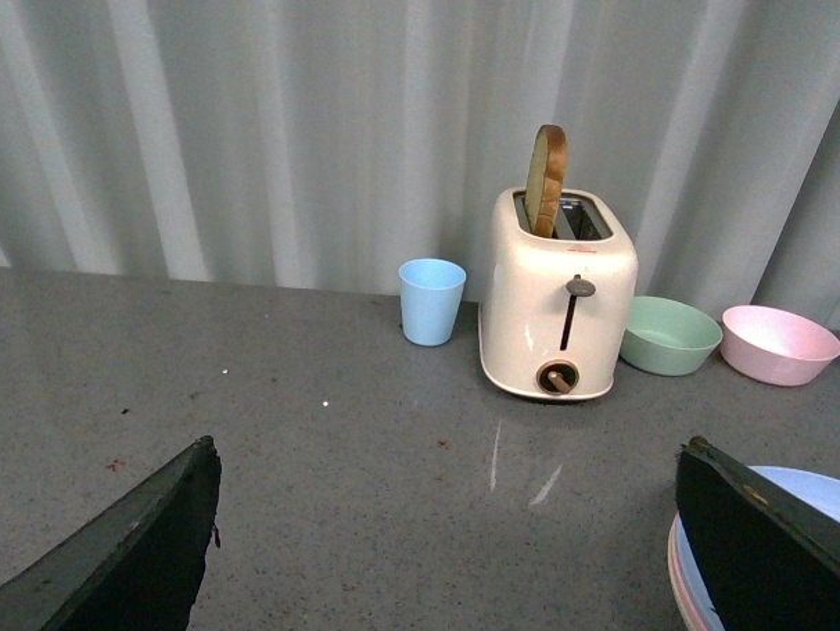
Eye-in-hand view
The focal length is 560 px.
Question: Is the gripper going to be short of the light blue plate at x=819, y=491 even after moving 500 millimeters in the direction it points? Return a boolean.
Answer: False

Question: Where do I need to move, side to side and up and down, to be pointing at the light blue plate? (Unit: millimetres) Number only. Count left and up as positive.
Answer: (-304, -229)

